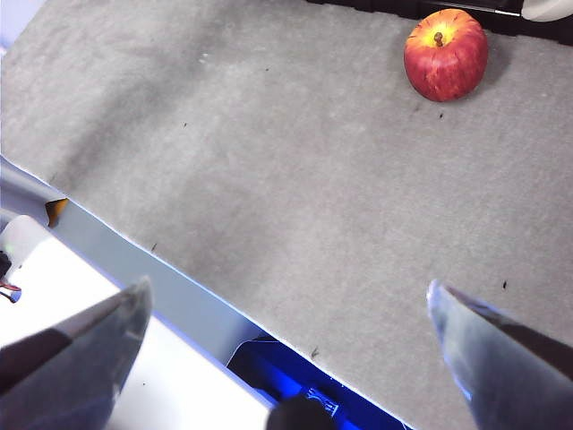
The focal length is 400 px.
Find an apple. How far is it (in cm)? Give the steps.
Pixel: (446, 45)
Endpoints: (404, 55), (487, 55)
Span in the image = 487 - 404 = 83 px
Actual span ≈ 6.8 cm
Depth = focal length * actual span / span in the image = 400 * 6.8 / 83 = 32.8 cm
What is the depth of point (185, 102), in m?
0.52
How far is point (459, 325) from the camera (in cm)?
11.4
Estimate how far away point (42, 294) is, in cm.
49.0
